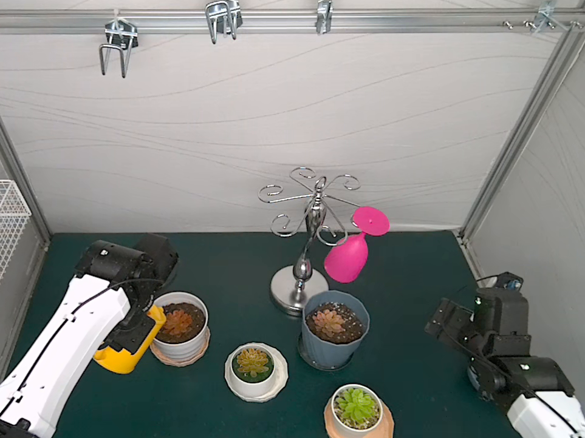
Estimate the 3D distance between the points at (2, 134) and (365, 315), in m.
0.897
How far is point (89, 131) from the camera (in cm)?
102.5
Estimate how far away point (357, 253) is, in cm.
95.5
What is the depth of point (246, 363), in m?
0.894
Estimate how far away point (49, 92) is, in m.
0.954
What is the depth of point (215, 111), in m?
0.983
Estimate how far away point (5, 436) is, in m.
0.487
